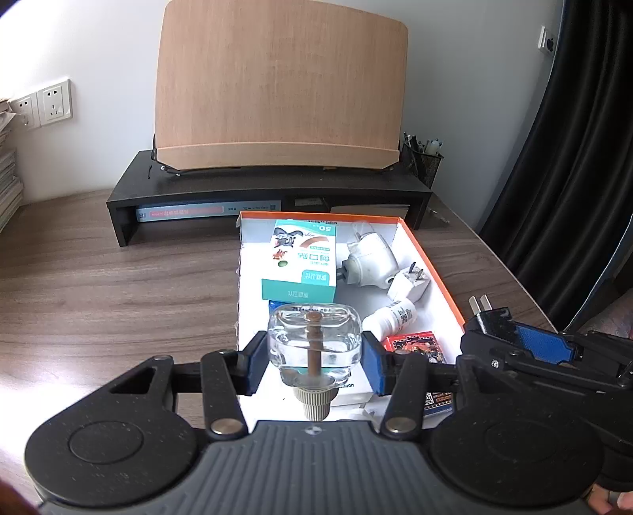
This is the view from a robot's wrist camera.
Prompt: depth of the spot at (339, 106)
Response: 406 millimeters

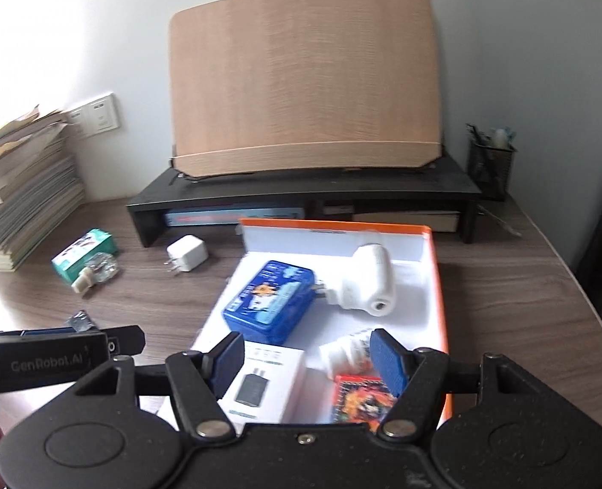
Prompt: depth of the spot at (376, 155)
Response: 403 millimeters

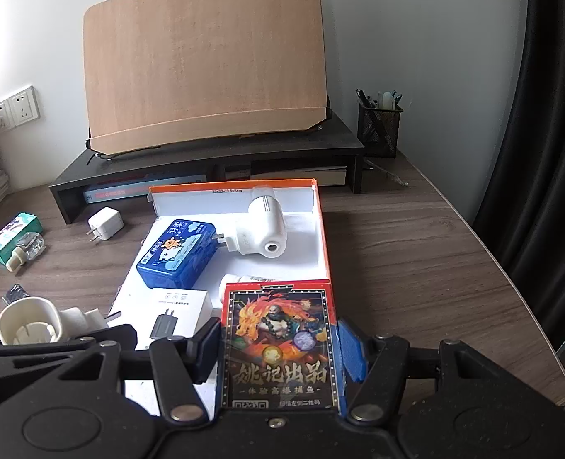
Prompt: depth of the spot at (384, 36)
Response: 507 millimeters

